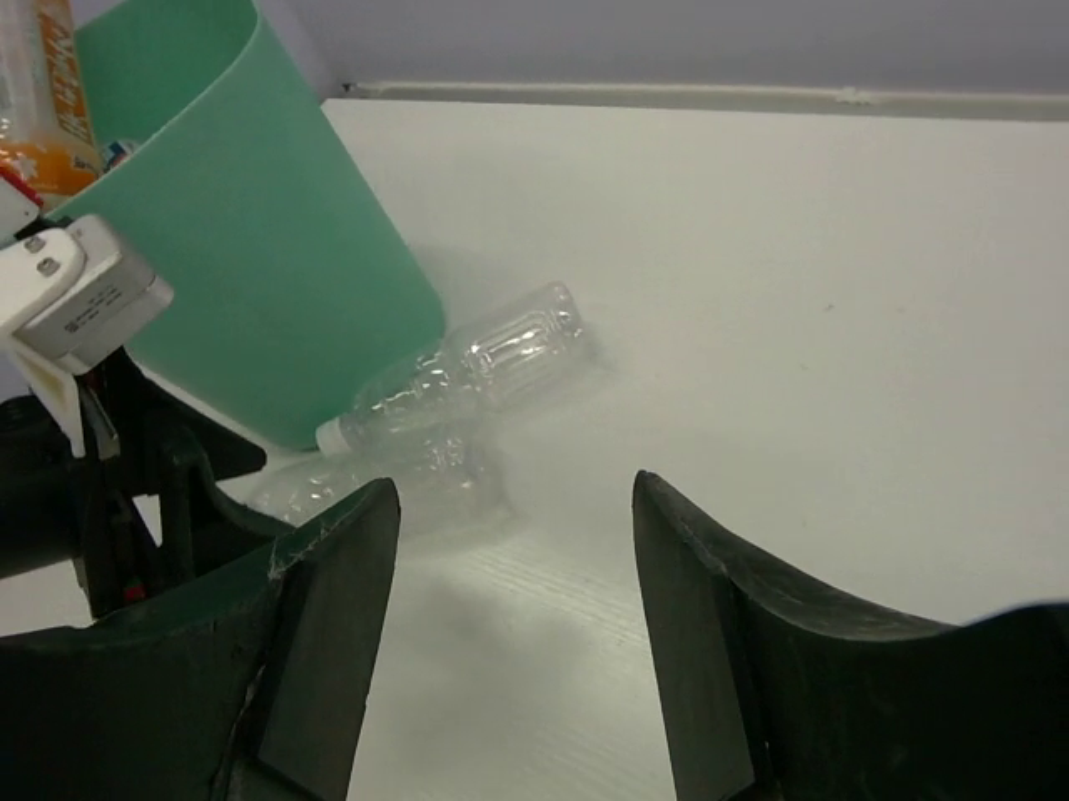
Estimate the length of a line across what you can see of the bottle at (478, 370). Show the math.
Actual size ≈ 20.9 cm
Endpoints: (321, 450), (580, 320)
Size in pixels = √((580 - 321)² + (450 - 320)²) = 290 px
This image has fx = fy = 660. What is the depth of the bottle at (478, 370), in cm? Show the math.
Distance = focal length × actual size / size in pixels = 660 × 20.9 / 290 = 47.6 cm
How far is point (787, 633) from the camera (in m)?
0.063
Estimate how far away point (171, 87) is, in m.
0.474
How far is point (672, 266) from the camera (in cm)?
51.1
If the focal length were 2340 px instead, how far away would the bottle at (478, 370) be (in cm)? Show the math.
Distance = focal length × actual size / size in pixels = 2340 × 20.9 / 290 = 168.6 cm
